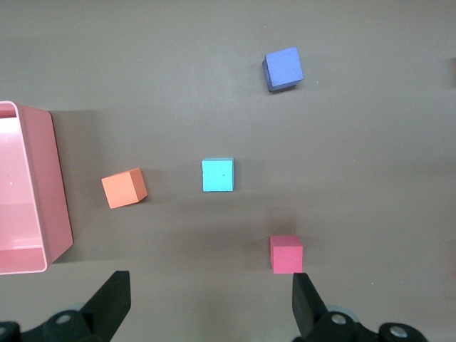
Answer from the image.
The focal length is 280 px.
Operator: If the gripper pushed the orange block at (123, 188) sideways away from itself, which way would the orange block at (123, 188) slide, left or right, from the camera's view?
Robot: left
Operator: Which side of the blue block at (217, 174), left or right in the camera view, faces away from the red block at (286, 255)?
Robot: left
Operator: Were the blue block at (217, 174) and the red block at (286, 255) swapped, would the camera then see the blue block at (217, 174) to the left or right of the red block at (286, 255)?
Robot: right
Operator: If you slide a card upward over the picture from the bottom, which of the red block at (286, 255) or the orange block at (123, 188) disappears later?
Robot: the orange block
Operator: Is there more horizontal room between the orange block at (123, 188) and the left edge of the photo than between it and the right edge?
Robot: no
